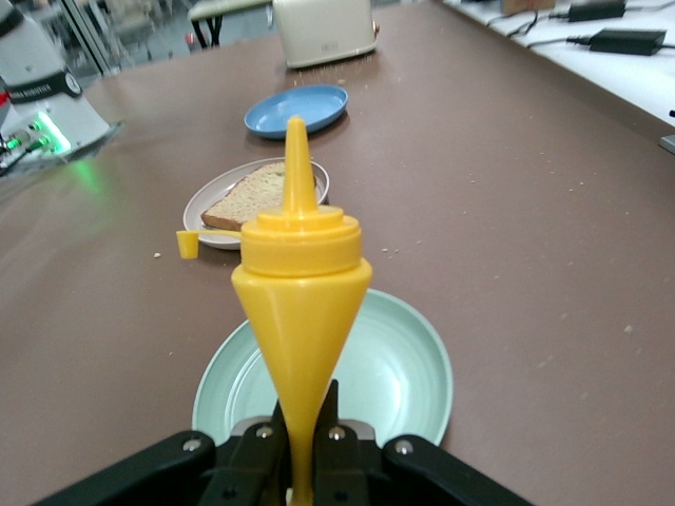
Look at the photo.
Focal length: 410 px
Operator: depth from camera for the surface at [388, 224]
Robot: 19.2 in
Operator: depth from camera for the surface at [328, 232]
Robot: 4.6 in
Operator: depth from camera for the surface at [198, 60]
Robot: 51.2 in
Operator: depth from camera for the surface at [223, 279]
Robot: 18.3 in
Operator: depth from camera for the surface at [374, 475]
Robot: 4.2 in
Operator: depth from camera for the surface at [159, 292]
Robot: 18.5 in
